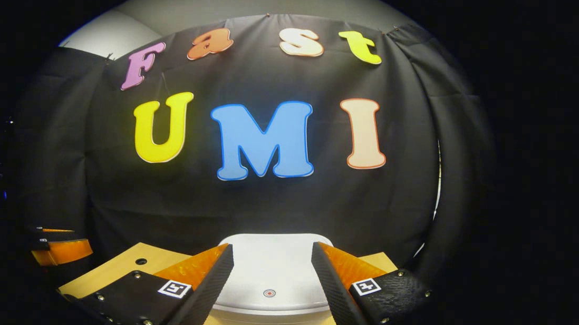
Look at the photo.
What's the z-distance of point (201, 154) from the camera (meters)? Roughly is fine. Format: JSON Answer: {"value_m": 0.50}
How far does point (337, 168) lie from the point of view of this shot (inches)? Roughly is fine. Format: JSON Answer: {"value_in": 23}
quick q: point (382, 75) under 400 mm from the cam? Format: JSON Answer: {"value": false}
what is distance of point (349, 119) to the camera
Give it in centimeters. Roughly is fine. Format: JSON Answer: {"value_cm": 57}
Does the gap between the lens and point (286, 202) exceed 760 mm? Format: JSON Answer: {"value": false}
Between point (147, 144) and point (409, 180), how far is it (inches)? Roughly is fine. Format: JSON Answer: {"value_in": 42}
